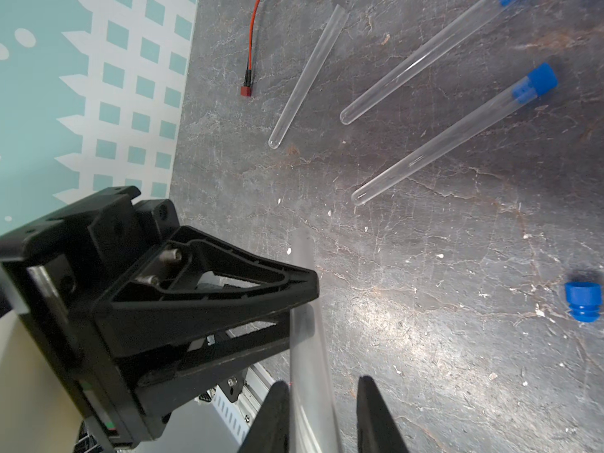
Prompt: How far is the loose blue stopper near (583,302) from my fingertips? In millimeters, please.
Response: Roughly 170 millimeters

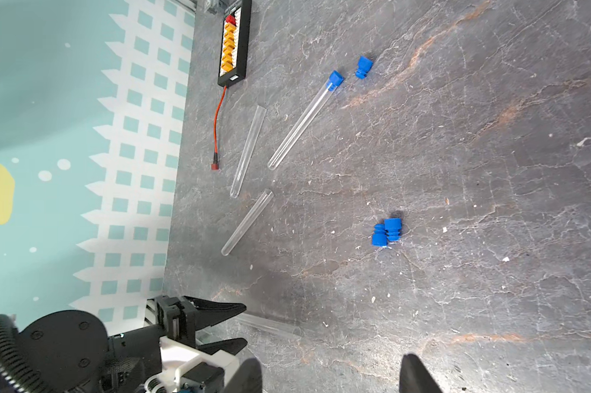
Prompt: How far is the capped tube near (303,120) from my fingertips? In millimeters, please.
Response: Roughly 364 millimeters

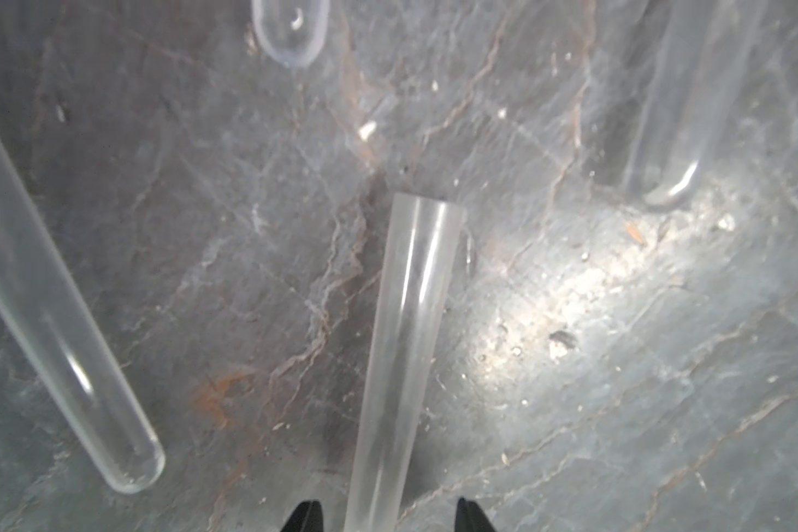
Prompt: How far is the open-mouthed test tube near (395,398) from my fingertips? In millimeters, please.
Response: Roughly 30 millimeters

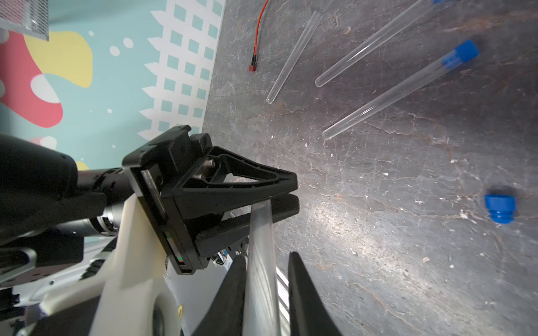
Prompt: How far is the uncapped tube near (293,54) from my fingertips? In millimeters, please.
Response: Roughly 331 millimeters

